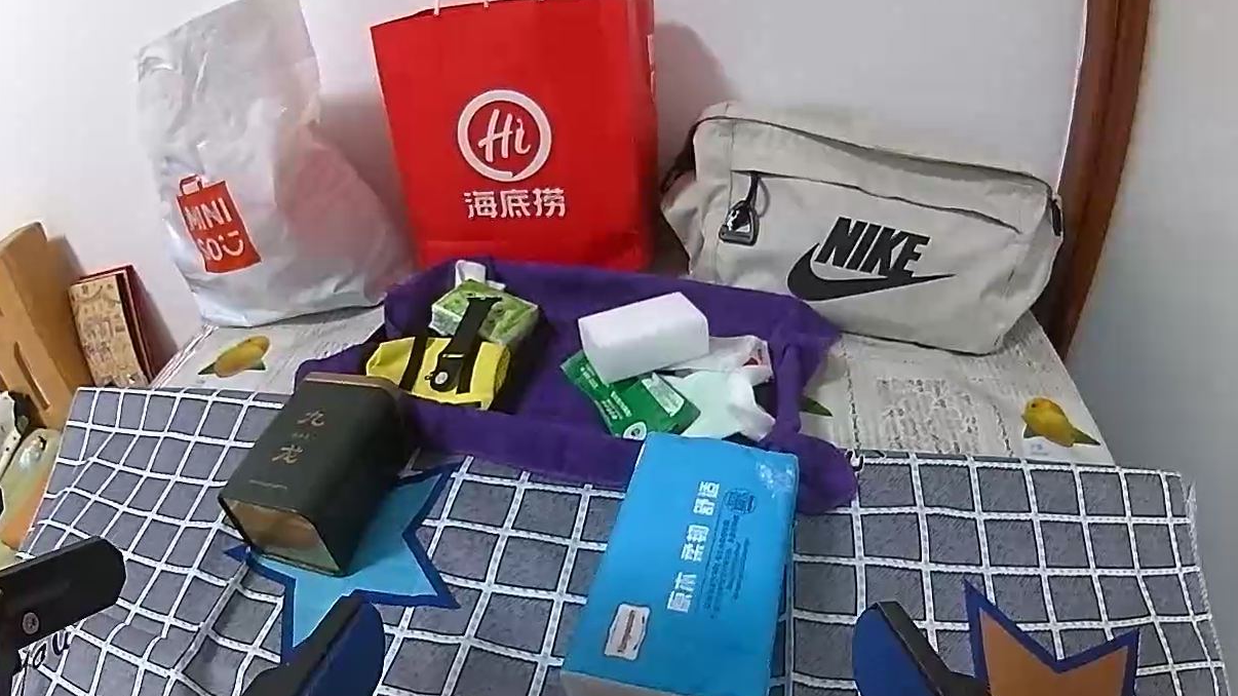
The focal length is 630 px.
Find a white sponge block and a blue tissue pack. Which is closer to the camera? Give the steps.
White sponge block: pixel (654, 334), depth ≈ 42.3 cm
Blue tissue pack: pixel (676, 625), depth ≈ 26.3 cm
Comparison: 26.3 < 42.3
Answer: blue tissue pack
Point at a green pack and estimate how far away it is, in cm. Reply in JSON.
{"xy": [636, 408], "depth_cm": 42.9}
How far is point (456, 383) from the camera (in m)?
0.453
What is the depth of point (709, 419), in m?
0.391
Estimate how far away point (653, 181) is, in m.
0.558
